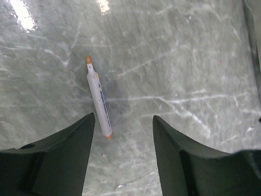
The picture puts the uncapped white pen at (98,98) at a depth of 19.3cm.
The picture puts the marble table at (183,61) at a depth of 20.9cm.
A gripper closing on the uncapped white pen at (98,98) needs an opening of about 1.3cm.
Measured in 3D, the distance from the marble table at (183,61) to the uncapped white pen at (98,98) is 11.9cm.
